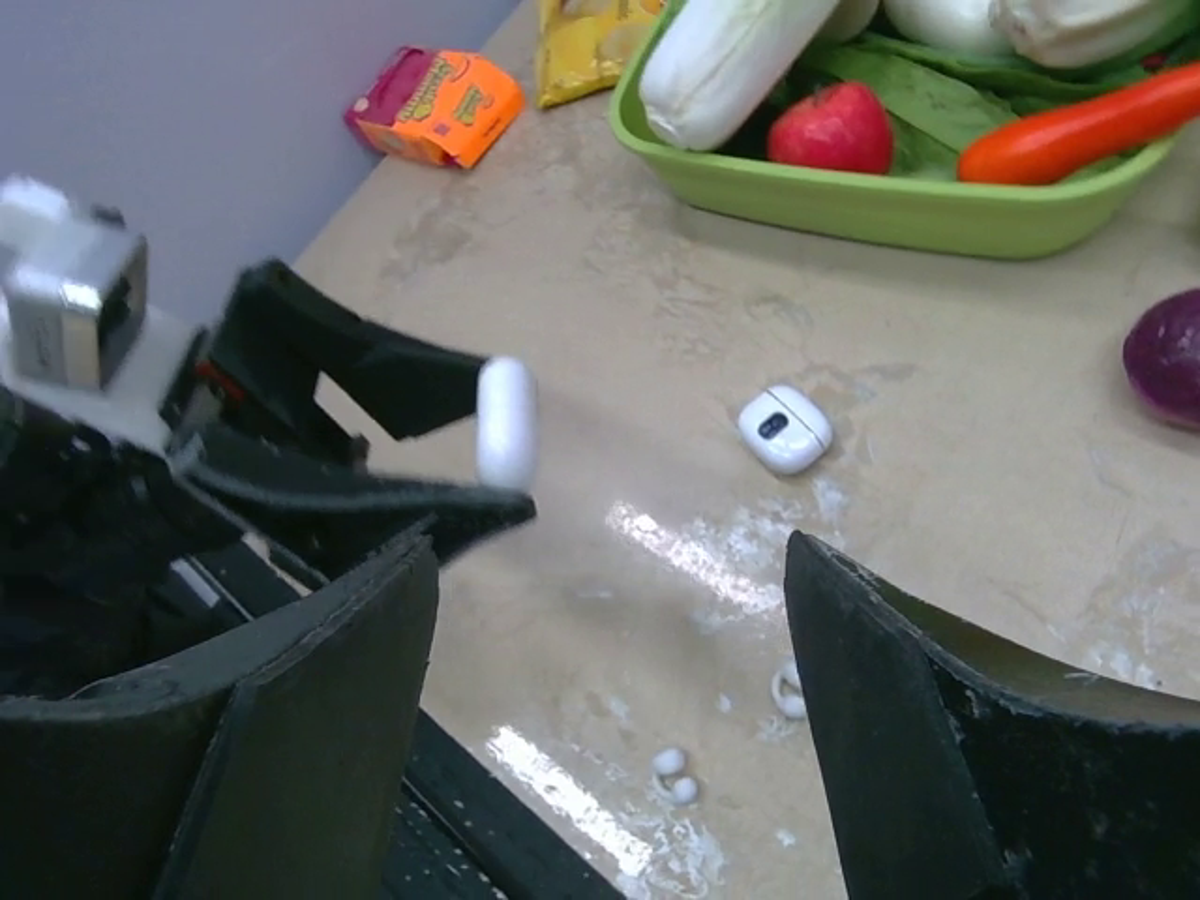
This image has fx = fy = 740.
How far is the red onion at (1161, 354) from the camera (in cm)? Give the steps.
Physical size ≈ 5.8 cm
Opposite edges: (1161, 302), (1161, 417)
Apparent size = 417 - 302 = 115 px
Distance from the camera = focal length × physical size / apparent size = 740 × 5.8 / 115 = 37.3 cm
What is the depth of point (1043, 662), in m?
0.083
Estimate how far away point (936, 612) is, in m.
0.100
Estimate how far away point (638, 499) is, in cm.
46.9
